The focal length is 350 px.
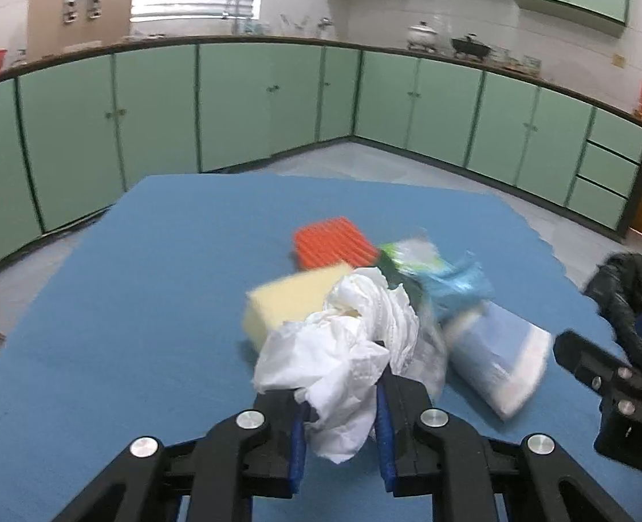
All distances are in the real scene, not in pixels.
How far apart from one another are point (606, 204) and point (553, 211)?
1.186ft

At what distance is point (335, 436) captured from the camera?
92mm

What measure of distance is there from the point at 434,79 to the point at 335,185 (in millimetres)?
1965

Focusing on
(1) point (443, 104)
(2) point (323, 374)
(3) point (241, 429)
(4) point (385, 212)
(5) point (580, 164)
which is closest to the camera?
(3) point (241, 429)

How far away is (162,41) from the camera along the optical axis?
47.16 inches

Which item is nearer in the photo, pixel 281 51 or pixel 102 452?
pixel 102 452

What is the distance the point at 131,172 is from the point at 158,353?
1467 mm

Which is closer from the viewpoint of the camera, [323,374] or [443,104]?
[323,374]

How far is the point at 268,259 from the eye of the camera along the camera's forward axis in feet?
1.090

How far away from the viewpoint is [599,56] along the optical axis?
1495 mm

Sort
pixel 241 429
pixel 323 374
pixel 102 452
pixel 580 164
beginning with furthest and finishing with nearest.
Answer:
pixel 580 164, pixel 102 452, pixel 323 374, pixel 241 429

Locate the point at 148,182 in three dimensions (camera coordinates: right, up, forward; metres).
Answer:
(-0.264, 0.119, 0.479)

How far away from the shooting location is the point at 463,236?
393mm

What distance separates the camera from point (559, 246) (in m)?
1.456

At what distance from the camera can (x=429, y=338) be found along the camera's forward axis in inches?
6.86

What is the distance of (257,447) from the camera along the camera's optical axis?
71 mm

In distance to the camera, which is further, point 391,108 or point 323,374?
point 391,108

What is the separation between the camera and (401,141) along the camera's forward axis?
2.346 m

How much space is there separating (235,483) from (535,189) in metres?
2.285

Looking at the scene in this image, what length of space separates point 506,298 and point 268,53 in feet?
6.065

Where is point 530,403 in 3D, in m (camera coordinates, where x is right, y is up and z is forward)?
(0.148, -0.102, 0.202)

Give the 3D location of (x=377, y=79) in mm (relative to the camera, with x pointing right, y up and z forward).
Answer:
(391, 1297, 2238)

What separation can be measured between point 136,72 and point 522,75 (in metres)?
2.037
